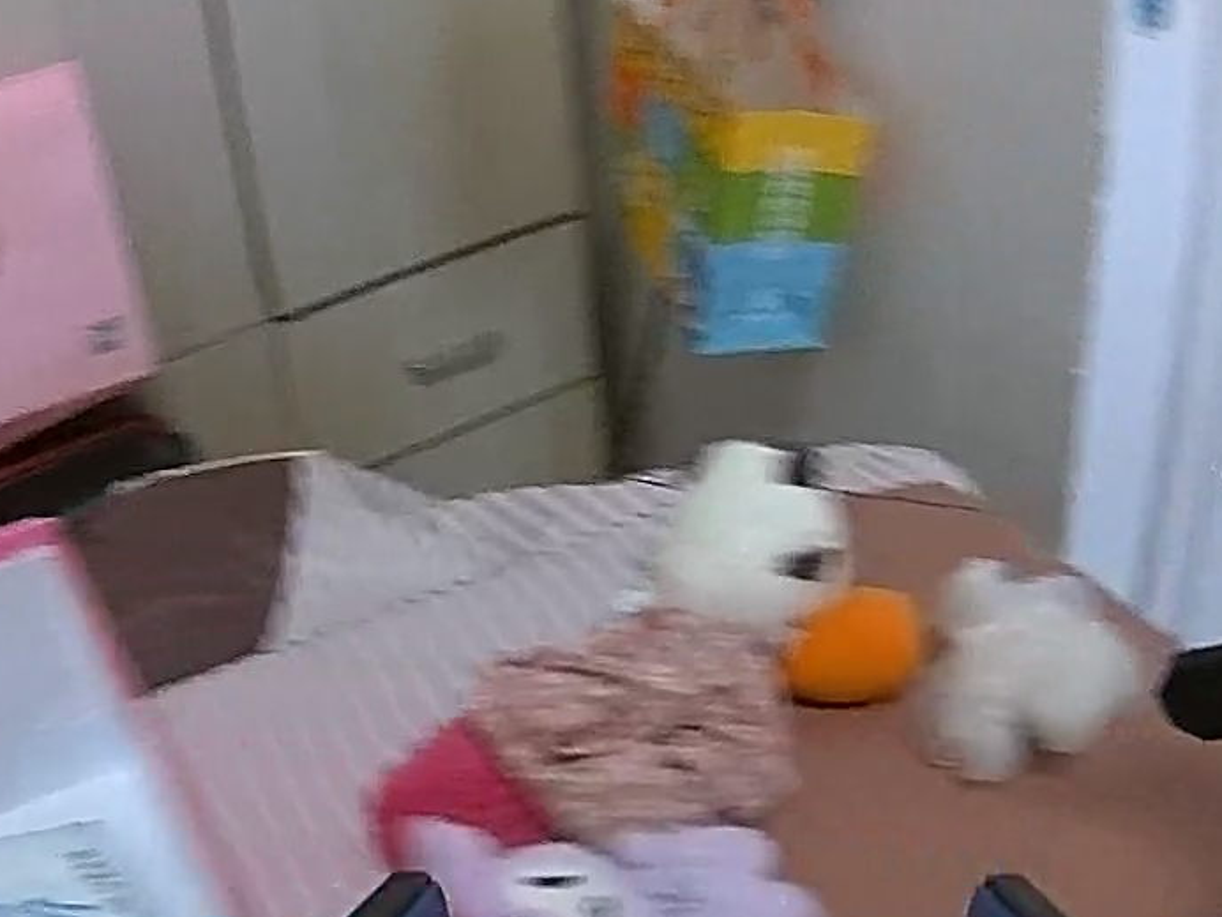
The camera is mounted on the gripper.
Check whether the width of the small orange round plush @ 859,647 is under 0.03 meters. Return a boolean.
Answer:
false
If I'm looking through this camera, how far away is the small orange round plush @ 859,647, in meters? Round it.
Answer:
0.46
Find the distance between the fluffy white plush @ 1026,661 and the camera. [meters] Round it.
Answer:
0.43
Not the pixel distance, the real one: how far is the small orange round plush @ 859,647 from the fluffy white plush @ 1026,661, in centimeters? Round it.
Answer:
6
